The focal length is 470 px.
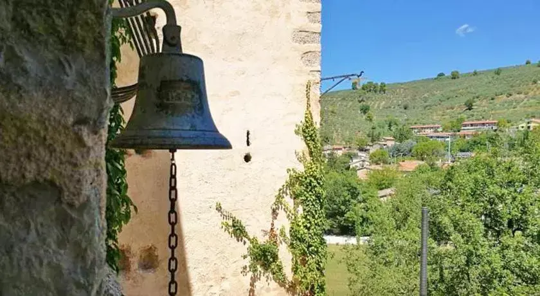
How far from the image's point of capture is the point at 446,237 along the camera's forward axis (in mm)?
11016

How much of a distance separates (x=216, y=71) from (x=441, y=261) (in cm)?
901

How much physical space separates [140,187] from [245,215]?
804 millimetres

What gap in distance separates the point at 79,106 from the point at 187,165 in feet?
9.22

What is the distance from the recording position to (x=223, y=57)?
352 cm

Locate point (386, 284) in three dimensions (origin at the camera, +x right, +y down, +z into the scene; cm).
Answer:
(304, 357, 1223)

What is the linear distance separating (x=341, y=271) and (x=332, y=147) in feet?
34.4

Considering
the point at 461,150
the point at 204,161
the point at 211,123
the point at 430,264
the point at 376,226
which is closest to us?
the point at 211,123

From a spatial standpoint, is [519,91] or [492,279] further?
[519,91]

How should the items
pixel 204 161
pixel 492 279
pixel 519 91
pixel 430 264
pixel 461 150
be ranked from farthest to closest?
pixel 519 91, pixel 461 150, pixel 430 264, pixel 492 279, pixel 204 161

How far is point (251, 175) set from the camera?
3.55m

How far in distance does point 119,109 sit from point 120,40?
66 cm

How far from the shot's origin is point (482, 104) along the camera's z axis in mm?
45000

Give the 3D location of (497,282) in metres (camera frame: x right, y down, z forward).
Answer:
(4.47, 2.65, 9.18)

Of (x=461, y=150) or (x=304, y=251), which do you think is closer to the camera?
(x=304, y=251)

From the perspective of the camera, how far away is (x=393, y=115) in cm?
4922

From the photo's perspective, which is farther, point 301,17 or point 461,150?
point 461,150

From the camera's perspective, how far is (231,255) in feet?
11.5

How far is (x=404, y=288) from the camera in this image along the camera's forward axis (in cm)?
1172

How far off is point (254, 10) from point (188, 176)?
137 centimetres

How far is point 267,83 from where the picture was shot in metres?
3.61

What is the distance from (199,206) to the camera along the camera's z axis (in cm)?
344

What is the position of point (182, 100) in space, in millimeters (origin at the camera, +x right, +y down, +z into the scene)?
(-257, -139, 1374)
